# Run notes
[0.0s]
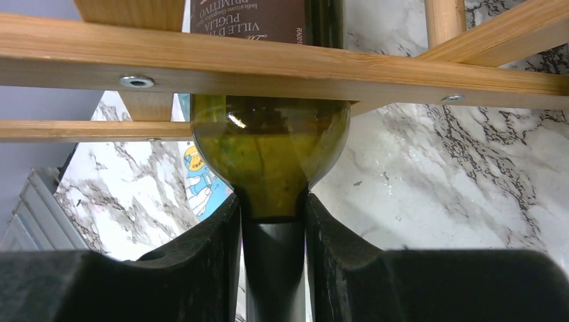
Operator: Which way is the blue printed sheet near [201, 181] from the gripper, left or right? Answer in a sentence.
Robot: With the gripper as reference, the blue printed sheet near [201, 181] sits to the left.
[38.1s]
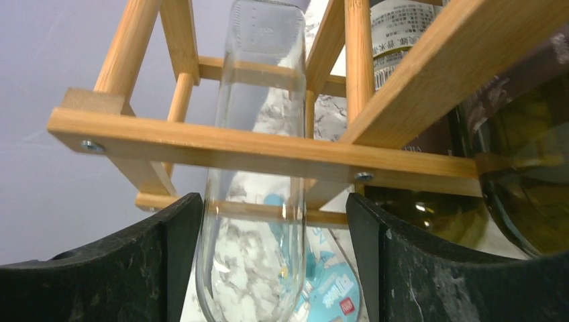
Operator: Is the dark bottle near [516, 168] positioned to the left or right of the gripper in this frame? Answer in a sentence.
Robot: Horizontally, the dark bottle near [516, 168] is offset from the gripper to the right.
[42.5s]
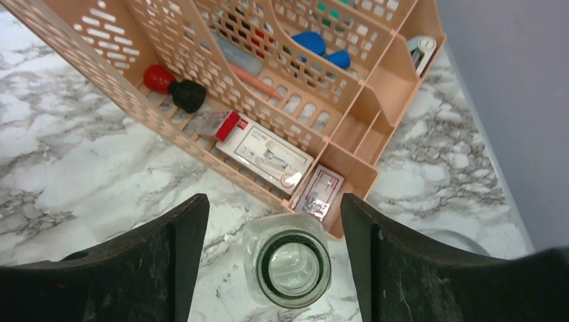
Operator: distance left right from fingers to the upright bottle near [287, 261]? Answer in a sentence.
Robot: The horizontal offset in the image from the tool tip to the upright bottle near [287, 261] is 6 mm to the right.
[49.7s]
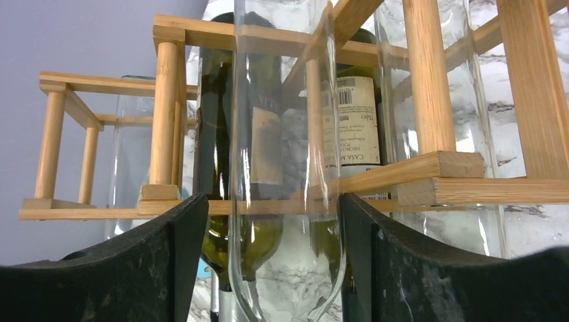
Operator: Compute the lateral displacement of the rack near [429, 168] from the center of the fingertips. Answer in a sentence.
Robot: The lateral offset of the rack near [429, 168] from the gripper fingertips is 53 mm to the right.
